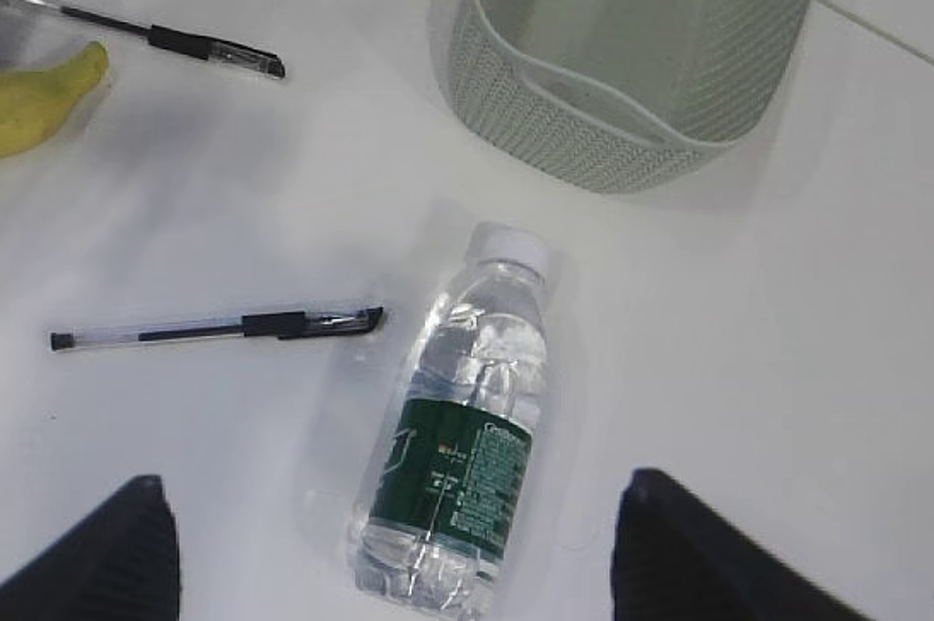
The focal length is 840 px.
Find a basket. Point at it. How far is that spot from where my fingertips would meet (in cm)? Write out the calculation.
Where the fingertips would meet: pixel (392, 495), depth ≈ 12.1 cm
Basket: pixel (612, 63), depth ≈ 48.4 cm
Forward = object depth − fingertip depth = 48.4 − 12.1 = 36.3 cm
Right of the fingertips ≈ 12.3 cm
Down from the fingertips ≈ -17.3 cm
Total distance = √(forward² + right² + down²) = √(36.3² + 12.3² + (-17.3)²) = 42.1 cm
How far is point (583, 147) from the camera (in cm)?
40.7
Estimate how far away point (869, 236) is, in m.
0.49
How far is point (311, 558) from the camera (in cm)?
37.5
